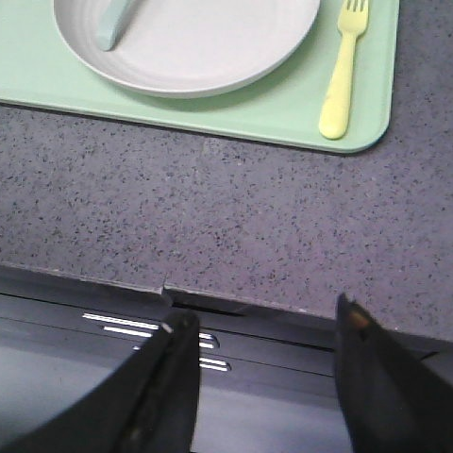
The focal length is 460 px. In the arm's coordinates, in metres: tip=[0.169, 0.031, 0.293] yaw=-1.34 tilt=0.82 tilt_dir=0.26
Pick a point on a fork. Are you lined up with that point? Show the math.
Fork: at (339, 115)
Spot straight below the gripper: (283, 436)
Offset right in the picture ≈ 0.055 m
Offset up in the picture ≈ 0.207 m
Picture right, in the arm's axes = (cos(yaw), sin(yaw)) = (cos(-1.34), sin(-1.34)) = (0.229, -0.973)
Picture up, in the arm's axes = (-sin(yaw), cos(yaw)) = (0.973, 0.229)
Move = offset right × picture right + offset up × picture up = 0.055 × (0.229, -0.973) + 0.207 × (0.973, 0.229) = (0.214, -0.006) m
Goal = tip + move = (0.169, 0.031) + (0.214, -0.006) = (0.383, 0.025) m
Distance to move = √(0.214² + (-0.006)²) = 0.214 m
Lined up (within 0.02 m)? 0.214 ≥ 0.02, so no
